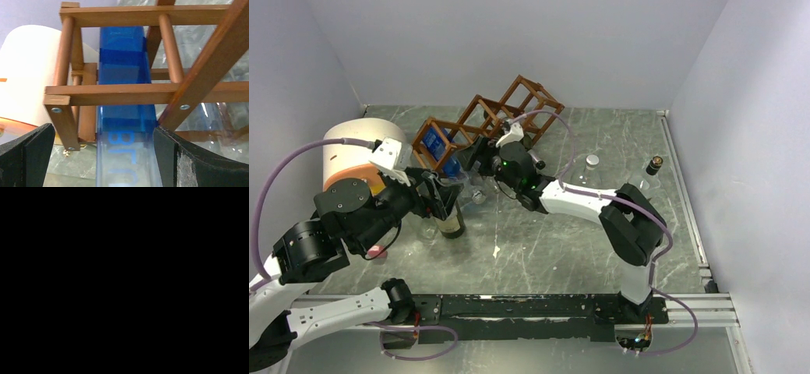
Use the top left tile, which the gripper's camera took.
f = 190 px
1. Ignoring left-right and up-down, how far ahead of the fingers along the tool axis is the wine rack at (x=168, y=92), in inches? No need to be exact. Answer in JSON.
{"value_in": 1}
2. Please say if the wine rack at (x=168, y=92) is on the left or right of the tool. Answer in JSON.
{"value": "right"}
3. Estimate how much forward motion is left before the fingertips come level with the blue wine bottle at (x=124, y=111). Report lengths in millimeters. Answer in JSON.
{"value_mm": 40}
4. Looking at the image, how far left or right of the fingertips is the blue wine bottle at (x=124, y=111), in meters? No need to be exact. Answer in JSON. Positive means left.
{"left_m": -0.02}
